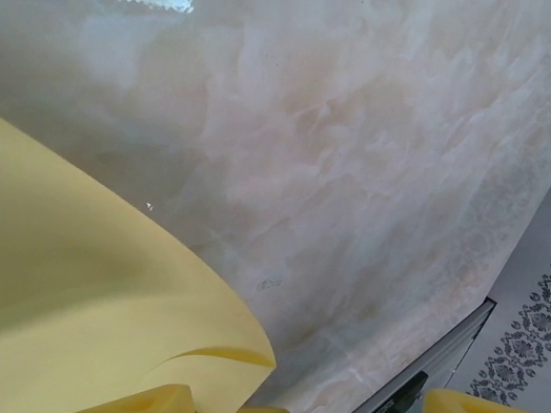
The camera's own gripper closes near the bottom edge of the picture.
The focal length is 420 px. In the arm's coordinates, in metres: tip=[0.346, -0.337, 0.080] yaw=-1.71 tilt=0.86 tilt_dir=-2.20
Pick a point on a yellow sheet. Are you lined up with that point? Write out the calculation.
Yellow sheet: at (98, 310)
Going straight down, the gripper lands at: (172, 273)
Error right in the picture ≈ -0.022 m
Error up in the picture ≈ -0.001 m
Picture right, in the arm's axes = (cos(yaw), sin(yaw)) = (cos(-1.71), sin(-1.71)) = (-0.139, -0.990)
Picture up, in the arm's axes = (-sin(yaw), cos(yaw)) = (0.990, -0.139)
Move = error right × picture right + error up × picture up = -0.022 × (-0.139, -0.990) + (-0.001) × (0.990, -0.139) = (0.002, 0.022) m
New position = tip + move = (0.346, -0.337) + (0.002, 0.022) = (0.348, -0.315) m
Length of the move = √(0.002² + 0.022²) = 0.022 m
Lined up (within 0.02 m)? 0.022 ≥ 0.02, so no
